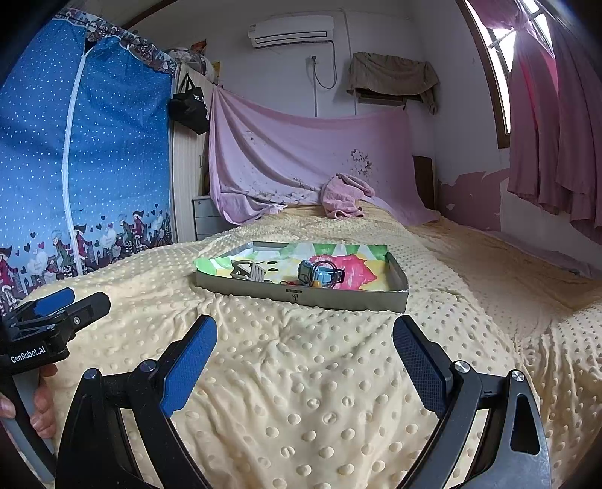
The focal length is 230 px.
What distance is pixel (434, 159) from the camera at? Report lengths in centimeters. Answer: About 166.5 cm
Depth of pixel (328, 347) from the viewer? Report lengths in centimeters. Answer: About 24.0 cm
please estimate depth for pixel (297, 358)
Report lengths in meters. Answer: About 0.227 m
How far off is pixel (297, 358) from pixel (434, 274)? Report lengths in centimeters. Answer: About 36.7 cm
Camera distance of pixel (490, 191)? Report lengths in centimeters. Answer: About 98.7 cm
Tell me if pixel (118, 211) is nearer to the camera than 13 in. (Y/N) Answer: N
